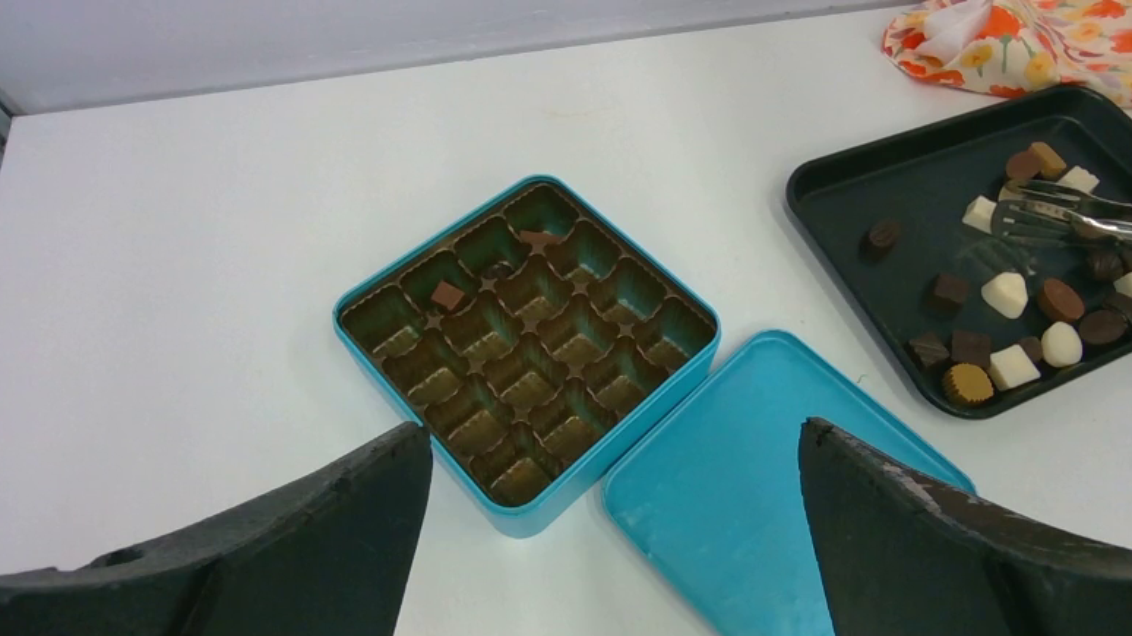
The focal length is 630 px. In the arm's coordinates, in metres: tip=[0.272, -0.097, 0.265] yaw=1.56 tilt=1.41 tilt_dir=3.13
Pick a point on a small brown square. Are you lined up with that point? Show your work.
Small brown square: pixel (445, 296)
Going straight down, the gripper lands at: (602, 601)
Offset right in the picture ≈ -0.106 m
Offset up in the picture ≈ 0.183 m
Picture right, in the arm's axes = (cos(yaw), sin(yaw)) = (cos(1.56), sin(1.56)) = (0.011, 1.000)
Picture up, in the arm's axes = (-sin(yaw), cos(yaw)) = (-1.000, 0.011)
Move = offset right × picture right + offset up × picture up = -0.106 × (0.011, 1.000) + 0.183 × (-1.000, 0.011) = (-0.184, -0.104) m
New position = tip + move = (0.272, -0.097) + (-0.184, -0.104) = (0.088, -0.201) m
Length of the move = √((-0.184)² + (-0.104)²) = 0.211 m
Lined up (within 0.02 m)? 0.211 ≥ 0.02, so no
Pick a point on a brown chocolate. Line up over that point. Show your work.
Brown chocolate: pixel (970, 344)
Going straight down, the gripper lands at: (602, 601)
Offset right in the picture ≈ 0.258 m
Offset up in the picture ≈ 0.168 m
Picture right, in the arm's axes = (cos(yaw), sin(yaw)) = (cos(1.56), sin(1.56)) = (0.011, 1.000)
Picture up, in the arm's axes = (-sin(yaw), cos(yaw)) = (-1.000, 0.011)
Move = offset right × picture right + offset up × picture up = 0.258 × (0.011, 1.000) + 0.168 × (-1.000, 0.011) = (-0.165, 0.260) m
New position = tip + move = (0.272, -0.097) + (-0.165, 0.260) = (0.107, 0.163) m
Length of the move = √((-0.165)² + 0.260²) = 0.308 m
Lined up before the move (within 0.02 m)? 0.308 ≥ 0.02, so no
